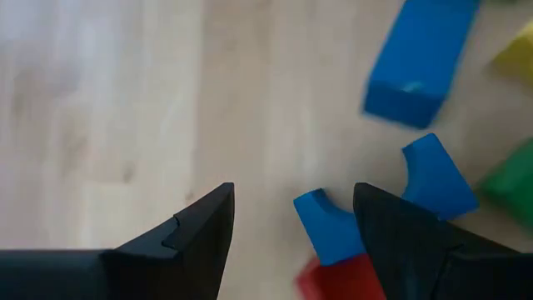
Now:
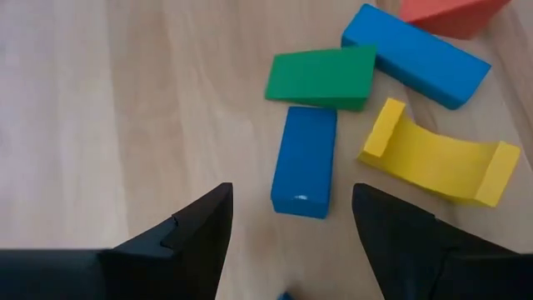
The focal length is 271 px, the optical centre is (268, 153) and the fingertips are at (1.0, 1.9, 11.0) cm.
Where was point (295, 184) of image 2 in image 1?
[404, 72]
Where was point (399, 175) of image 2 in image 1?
out of view
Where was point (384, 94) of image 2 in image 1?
out of view
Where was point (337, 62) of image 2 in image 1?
out of view
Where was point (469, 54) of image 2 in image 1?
out of view
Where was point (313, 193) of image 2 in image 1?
[428, 83]
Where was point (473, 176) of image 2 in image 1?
out of view
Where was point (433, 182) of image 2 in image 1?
out of view
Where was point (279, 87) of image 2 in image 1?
out of view
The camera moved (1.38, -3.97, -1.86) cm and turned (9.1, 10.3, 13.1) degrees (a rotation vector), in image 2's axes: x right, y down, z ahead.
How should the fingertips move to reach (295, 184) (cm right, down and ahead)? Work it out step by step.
Match in image 1: (404, 72)
Lens distortion: small
With the camera's turn undone = (404, 72) rotated by (-9.1, -10.3, -13.1) degrees = (329, 100)
Shift in y = 100 - 184 = -84 px
Pixels from centre = 100 - 153 = -53 px
Depth = (focal length * move down - pixels from centre * move ahead) / shift = (271 * (-3.97) - (-53) * (-1.86)) / (-84) = (-1075.87 - 98.58) / (-84) = -1174.45 / (-84) = 14.0 cm
Right of the camera = (x - centre x) * depth / focal length = (295 - 268) * 14.0 / 271 = 1.4 cm
Down from the camera = (y - centre y) * depth / focal length = (184 - 153) * 14.0 / 271 = 1.6 cm
From the fingertips = (right, down, depth) - fingertips = (1.4, 1.6, 14.0) - (1.0, 1.9, 11.0) = (0.4, -0.3, 3.0) cm
Is that point where the fingertips would close? no
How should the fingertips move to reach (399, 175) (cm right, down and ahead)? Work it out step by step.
Match in image 1: out of view, so can't triangulate
Depth by eye ≈ 14.3 cm
Right of the camera = (x - centre x) * depth / focal length = (399 - 268) * 14.3 / 271 = 6.9 cm
Down from the camera = (y - centre y) * depth / focal length = (175 - 153) * 14.3 / 271 = 1.2 cm
From the fingertips = (right, down, depth) - fingertips = (6.9, 1.2, 14.3) - (1.0, 1.9, 11.0) = (5.9, -0.7, 3.3) cm
Is that point where the fingertips would close? no
